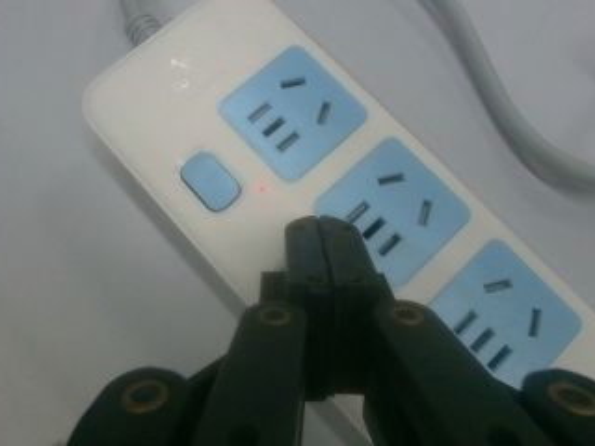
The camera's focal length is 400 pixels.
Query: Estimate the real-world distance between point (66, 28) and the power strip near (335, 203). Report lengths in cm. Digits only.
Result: 13.0
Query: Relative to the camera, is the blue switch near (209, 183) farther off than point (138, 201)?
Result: No
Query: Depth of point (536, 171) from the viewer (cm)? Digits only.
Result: 15.5
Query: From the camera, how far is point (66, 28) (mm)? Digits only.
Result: 155
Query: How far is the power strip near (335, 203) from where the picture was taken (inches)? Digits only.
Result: 4.6
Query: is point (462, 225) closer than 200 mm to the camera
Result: Yes
